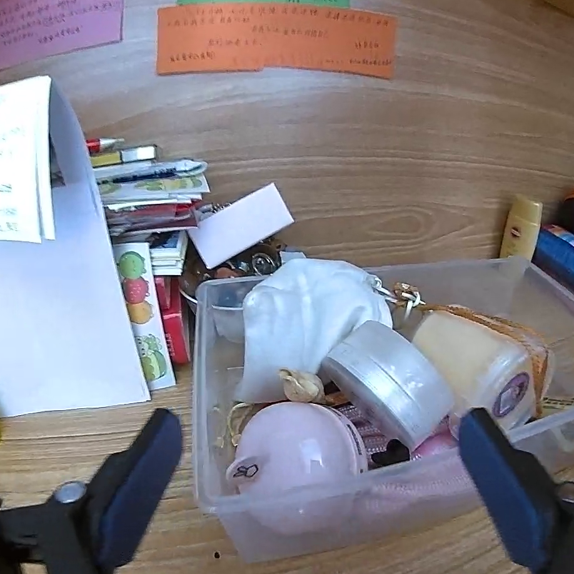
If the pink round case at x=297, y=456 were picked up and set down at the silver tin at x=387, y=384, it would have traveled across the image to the right.
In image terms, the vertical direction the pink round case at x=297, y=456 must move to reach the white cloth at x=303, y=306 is up.
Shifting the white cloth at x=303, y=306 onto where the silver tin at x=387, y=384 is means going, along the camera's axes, 3.7 centimetres right, 3.3 centimetres down and 3.0 centimetres back.
